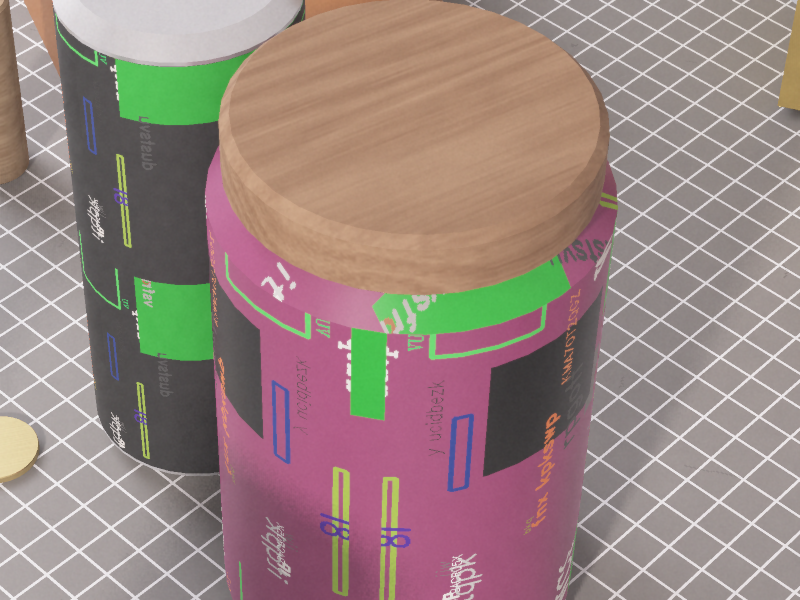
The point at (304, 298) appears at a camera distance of 393 mm.
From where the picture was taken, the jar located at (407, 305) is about 390 mm away.
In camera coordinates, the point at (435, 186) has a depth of 389 mm.
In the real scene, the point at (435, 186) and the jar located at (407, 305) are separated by 22 mm, point to point.
